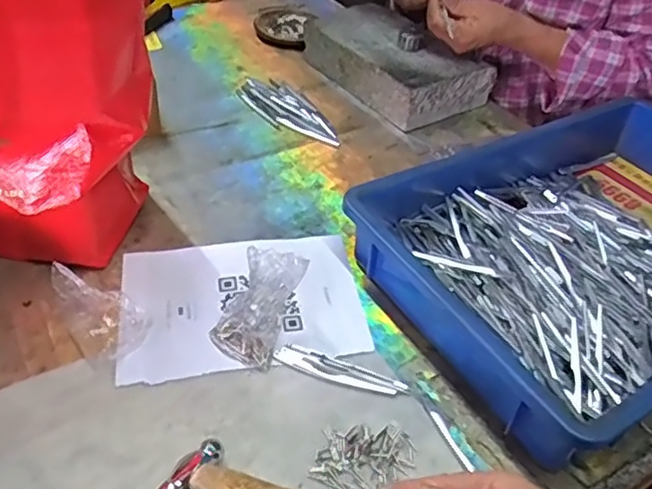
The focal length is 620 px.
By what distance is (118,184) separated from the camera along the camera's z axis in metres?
0.572

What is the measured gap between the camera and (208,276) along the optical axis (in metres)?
0.568

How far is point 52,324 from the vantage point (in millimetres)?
518

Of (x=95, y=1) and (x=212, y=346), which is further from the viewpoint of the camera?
(x=212, y=346)

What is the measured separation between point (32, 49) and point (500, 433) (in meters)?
0.428

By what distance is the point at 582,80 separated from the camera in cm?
78.3

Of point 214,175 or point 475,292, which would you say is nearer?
point 475,292

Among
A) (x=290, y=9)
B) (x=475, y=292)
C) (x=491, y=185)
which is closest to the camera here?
(x=475, y=292)

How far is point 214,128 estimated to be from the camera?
73.0cm

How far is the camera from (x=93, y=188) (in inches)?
20.42

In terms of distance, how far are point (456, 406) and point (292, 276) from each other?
0.165m

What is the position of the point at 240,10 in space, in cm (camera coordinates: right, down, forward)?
(-13.7, -37.5, 97.9)

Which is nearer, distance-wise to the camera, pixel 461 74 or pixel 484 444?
pixel 484 444

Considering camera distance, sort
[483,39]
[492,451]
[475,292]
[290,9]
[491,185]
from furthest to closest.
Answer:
[290,9], [483,39], [491,185], [475,292], [492,451]

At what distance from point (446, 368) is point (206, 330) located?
0.662ft

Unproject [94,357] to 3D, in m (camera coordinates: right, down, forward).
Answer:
(-0.184, 0.090, 0.493)

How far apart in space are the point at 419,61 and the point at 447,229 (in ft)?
0.957

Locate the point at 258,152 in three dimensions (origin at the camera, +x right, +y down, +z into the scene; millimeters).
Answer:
(-78, -107, 710)

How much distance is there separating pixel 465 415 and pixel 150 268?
30.0cm

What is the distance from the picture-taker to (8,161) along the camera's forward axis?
0.507 m

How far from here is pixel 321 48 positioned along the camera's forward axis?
840mm

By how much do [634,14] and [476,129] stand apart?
0.741 feet

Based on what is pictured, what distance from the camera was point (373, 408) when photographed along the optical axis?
1.590ft
